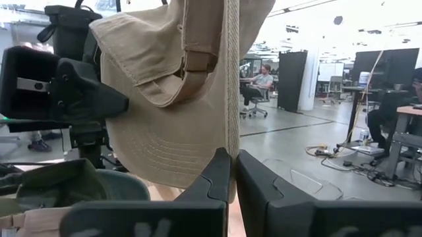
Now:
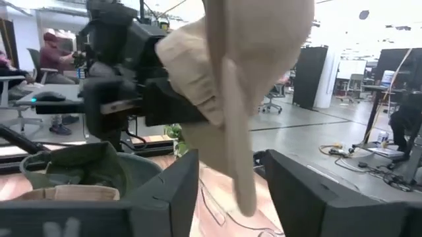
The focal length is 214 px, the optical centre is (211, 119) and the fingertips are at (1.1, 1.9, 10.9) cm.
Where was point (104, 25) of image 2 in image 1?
[68, 29]
